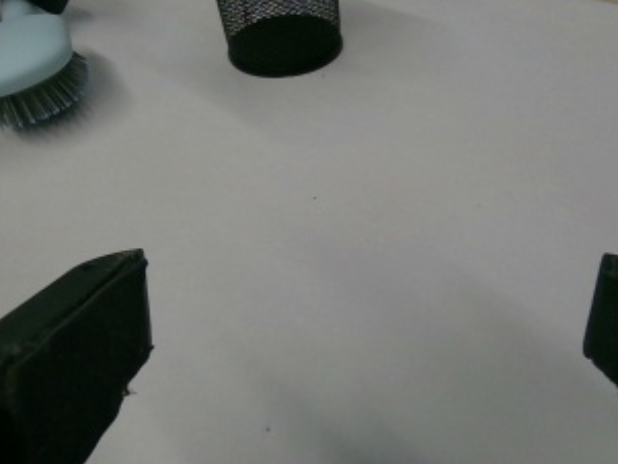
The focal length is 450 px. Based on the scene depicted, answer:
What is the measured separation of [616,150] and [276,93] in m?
0.194

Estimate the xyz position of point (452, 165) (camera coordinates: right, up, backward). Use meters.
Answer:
(0.074, 0.034, -0.225)

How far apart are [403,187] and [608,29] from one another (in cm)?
21.0

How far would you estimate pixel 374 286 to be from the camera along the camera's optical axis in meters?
0.184

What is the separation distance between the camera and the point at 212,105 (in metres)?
0.284

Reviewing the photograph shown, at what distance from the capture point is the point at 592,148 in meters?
0.222

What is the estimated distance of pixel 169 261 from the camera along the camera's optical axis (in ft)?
0.674

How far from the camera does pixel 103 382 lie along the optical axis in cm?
7.3

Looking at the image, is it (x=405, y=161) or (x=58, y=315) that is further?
(x=405, y=161)

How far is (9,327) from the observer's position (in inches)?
2.44

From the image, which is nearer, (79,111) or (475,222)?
(475,222)

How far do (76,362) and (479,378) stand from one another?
0.133 meters

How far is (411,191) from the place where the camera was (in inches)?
8.51

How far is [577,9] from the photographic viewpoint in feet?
1.043

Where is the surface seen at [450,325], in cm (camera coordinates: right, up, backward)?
(5.4, -3.6, -16.8)

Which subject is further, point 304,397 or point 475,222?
point 475,222

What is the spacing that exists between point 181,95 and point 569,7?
0.287 metres

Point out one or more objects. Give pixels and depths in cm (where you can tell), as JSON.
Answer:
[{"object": "hairbrush", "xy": [15, 62], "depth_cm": 27.1}, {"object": "mesh cup", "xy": [278, 23]}]
